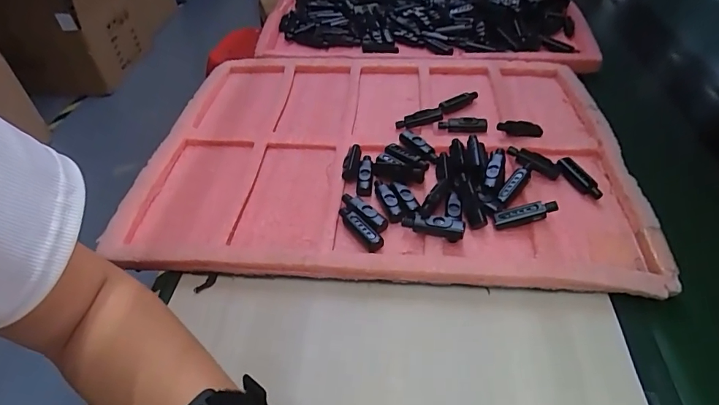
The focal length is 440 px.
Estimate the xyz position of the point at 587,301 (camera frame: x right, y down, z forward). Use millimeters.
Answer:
(189, 82, 360)

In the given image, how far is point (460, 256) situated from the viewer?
1.227 feet

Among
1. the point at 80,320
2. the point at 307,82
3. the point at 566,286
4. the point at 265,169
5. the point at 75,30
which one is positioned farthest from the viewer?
the point at 75,30

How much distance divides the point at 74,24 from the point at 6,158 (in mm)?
2016

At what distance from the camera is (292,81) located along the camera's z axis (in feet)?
2.039

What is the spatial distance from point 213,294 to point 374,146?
0.232 m

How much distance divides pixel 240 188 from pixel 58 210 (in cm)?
21.2

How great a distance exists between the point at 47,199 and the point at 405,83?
0.462 m

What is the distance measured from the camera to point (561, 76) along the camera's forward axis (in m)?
0.604

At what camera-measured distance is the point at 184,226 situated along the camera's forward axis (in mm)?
415

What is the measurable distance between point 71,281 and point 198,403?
0.406ft

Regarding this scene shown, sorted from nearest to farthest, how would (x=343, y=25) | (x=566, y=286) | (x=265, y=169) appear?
(x=566, y=286) < (x=265, y=169) < (x=343, y=25)

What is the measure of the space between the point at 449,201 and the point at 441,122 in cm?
13.3

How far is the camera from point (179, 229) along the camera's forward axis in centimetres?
41.2

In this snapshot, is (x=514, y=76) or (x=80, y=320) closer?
(x=80, y=320)

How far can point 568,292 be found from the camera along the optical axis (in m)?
0.366

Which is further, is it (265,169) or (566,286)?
(265,169)

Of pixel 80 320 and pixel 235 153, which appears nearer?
pixel 80 320

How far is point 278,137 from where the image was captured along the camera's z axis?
0.515 m

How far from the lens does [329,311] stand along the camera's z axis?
14.46 inches

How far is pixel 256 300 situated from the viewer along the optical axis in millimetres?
377

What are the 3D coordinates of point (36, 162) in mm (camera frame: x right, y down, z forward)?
(-179, -22, 242)

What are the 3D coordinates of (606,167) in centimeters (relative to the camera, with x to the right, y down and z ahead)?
(26.0, -3.7, 45.7)
